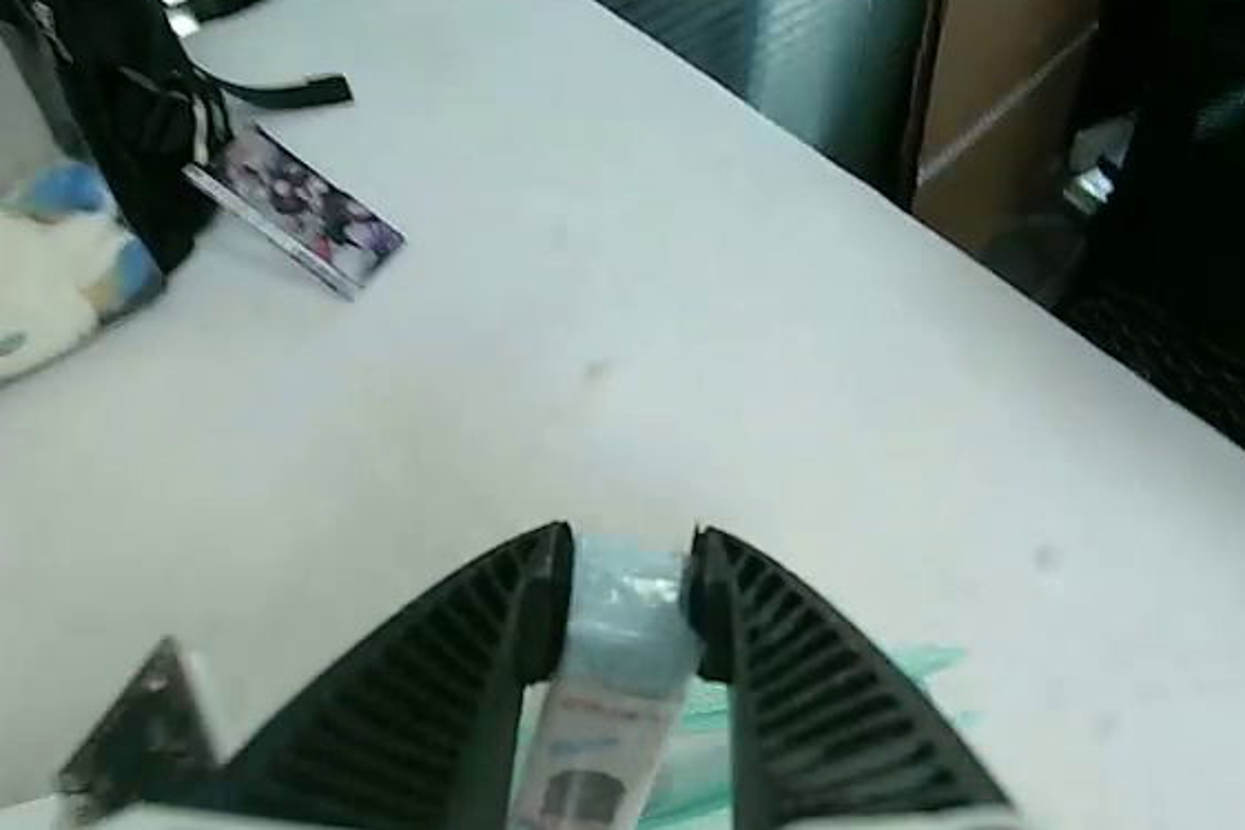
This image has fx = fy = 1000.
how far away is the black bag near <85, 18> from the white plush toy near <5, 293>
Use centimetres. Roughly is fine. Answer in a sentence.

The straight-line distance between the white plush toy near <5, 293> and the black bag near <85, 18> is 12cm.

